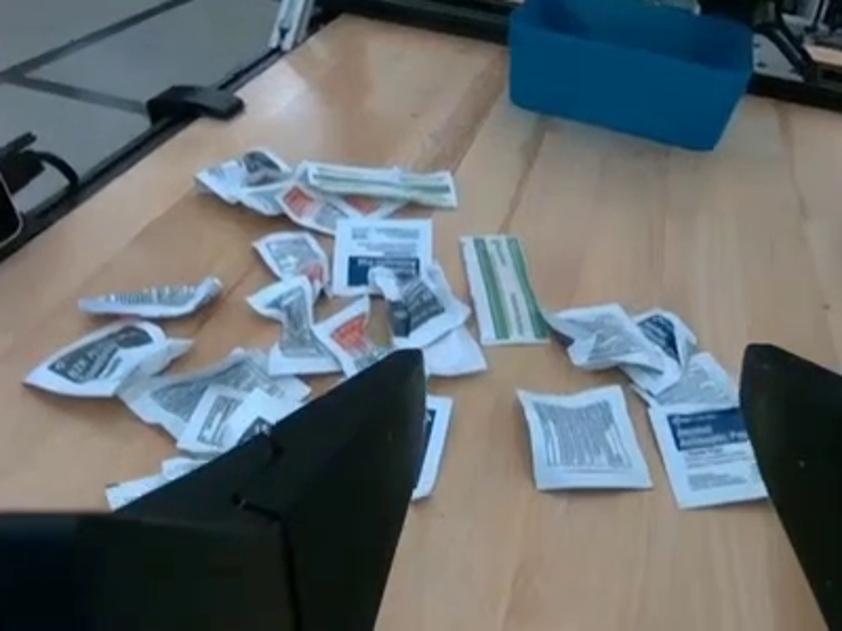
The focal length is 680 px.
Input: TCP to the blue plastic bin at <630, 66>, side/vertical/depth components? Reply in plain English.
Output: 7.2cm right, 1.0cm up and 41.5cm forward, relative to the hand.
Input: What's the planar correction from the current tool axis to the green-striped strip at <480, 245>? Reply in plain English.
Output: In the gripper's own frame, pointing the fingers straight at the green-striped strip at <480, 245> calls for a shift of 3.1cm left and 7.6cm down.
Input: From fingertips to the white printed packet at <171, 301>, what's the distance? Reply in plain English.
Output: About 26.9cm straight-line.
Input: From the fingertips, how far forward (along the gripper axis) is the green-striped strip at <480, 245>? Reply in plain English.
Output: Close to 26.9cm.
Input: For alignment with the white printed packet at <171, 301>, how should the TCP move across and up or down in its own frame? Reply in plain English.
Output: The sideways and vertical offset from the gripper's axis to the white printed packet at <171, 301> is 17.1cm left and 7.6cm down.
